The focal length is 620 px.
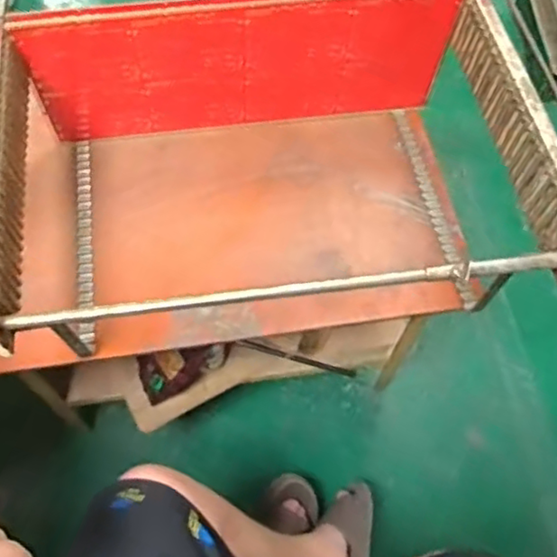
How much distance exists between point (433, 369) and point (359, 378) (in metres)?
0.15

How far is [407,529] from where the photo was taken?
3.870ft

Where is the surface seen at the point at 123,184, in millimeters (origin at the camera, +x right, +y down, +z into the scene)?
(-215, -131, 849)

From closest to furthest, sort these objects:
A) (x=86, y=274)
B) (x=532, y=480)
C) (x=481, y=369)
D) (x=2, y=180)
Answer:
(x=2, y=180) < (x=86, y=274) < (x=532, y=480) < (x=481, y=369)

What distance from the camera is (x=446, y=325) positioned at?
4.462ft

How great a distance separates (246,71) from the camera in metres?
0.80

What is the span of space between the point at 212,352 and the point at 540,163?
573mm

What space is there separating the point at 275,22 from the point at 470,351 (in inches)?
34.32

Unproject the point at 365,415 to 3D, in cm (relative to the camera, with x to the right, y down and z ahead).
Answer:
(16.8, 26.4, 125.2)

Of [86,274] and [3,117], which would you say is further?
[86,274]

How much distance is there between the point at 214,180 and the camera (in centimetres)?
87.5

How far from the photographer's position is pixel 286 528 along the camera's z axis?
102.3cm

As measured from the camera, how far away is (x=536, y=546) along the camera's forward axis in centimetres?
115.0

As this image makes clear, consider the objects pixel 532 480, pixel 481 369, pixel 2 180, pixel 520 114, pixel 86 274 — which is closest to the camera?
pixel 2 180

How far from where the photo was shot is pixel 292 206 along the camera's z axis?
0.86 metres

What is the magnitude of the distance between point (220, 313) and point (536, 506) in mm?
755

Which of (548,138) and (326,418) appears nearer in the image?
(548,138)

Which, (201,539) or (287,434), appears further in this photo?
(287,434)

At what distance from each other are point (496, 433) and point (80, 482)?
785 mm

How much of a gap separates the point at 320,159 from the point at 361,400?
0.56 meters

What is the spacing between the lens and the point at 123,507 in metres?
0.61

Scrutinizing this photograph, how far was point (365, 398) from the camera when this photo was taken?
1.26m

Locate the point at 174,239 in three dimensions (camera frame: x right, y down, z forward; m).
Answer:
(-0.140, -0.053, 0.830)
